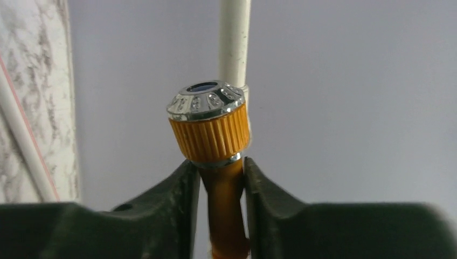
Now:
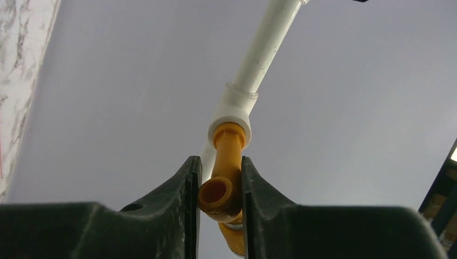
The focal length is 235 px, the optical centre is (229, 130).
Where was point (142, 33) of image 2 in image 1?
[146, 68]
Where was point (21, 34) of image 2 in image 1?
[49, 109]
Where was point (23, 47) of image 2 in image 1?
[55, 119]
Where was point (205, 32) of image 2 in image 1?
[201, 45]
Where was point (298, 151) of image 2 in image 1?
[336, 126]
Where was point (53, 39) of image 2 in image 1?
[76, 103]
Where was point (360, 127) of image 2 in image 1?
[396, 76]
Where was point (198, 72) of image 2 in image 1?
hidden
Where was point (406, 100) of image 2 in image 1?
[442, 27]
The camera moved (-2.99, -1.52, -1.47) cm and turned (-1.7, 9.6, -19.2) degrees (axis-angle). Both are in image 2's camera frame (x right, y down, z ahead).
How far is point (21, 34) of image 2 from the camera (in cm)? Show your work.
Same point in image 1: (49, 109)
Lens distortion: small
With the camera's turn undone = (49, 109) rotated by (1.7, -9.6, 19.2) degrees = (-2, 23)
Shift in x = -2 − 21 = -23 px
Pixels from centre = -2 − 229 = -231 px
Depth = (focal length × move right − pixels from centre × move ahead) ÷ shift = (235 × (-2.99) − (-231) × (-1.47)) ÷ (-23) = (-702.65 − 339.57) ÷ (-23) = -1042.22 ÷ (-23) = 45.3 cm
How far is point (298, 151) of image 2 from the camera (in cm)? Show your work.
Same point in image 1: (336, 126)
Lens distortion: small
With the camera's turn undone = (336, 126) rotated by (1.7, -9.6, 19.2) degrees = (289, 147)
Shift in x = 289 − 298 = -9 px, too small to triangulate
Depth ≈ 69.7 cm
